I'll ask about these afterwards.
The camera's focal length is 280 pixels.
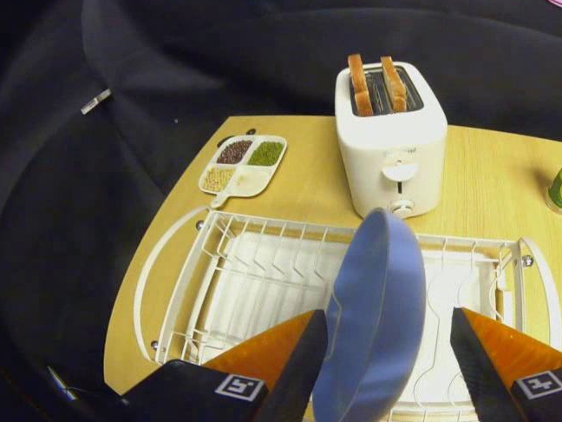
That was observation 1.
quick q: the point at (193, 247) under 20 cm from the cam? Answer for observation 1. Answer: no
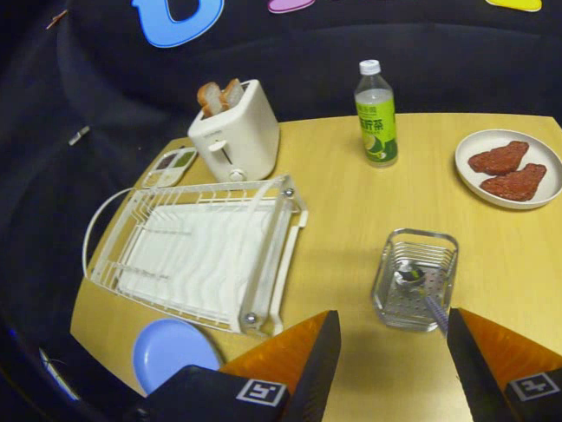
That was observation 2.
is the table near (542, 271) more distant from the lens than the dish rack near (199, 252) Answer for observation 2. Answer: no
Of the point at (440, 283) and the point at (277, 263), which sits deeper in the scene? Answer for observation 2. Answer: the point at (277, 263)
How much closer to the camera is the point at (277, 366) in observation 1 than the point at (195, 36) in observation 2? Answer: 53.1 cm
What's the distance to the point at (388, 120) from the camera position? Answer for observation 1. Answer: 27.4 cm
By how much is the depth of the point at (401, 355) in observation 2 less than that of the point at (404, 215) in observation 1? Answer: 8.1 cm
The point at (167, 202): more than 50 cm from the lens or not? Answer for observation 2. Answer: yes
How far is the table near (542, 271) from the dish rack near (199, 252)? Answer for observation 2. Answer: 53.7 cm
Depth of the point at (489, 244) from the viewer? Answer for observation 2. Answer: 30.8 cm
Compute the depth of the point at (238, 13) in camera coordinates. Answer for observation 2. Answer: 55.3 cm
